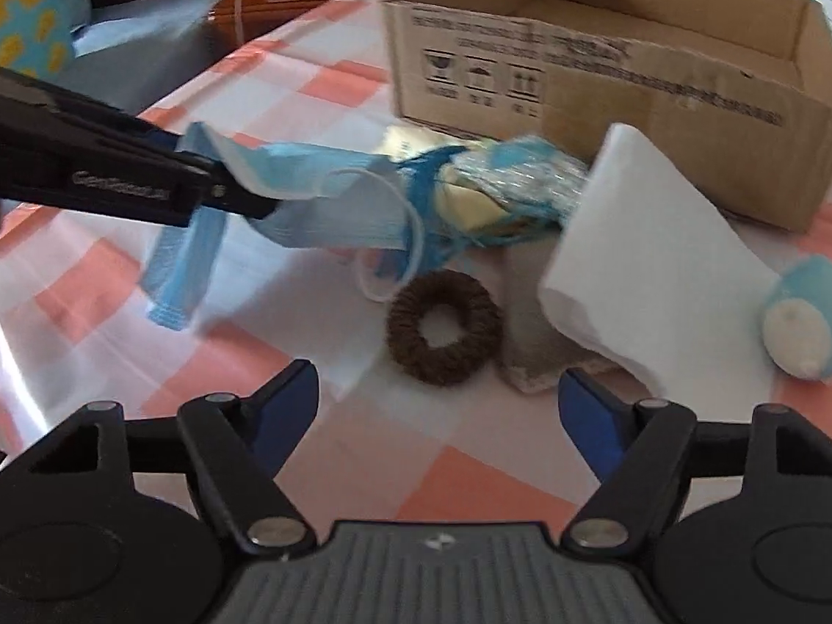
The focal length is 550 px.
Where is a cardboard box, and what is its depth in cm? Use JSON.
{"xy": [558, 40], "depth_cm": 24.2}
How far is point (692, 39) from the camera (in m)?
0.400
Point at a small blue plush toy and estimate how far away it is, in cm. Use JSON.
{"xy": [815, 315], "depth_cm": 16.4}
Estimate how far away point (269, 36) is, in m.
0.442
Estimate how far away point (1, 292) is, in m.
0.232
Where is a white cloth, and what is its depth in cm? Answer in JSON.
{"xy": [651, 282], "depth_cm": 18.6}
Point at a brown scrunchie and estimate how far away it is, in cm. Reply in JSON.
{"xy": [448, 365], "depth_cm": 18.9}
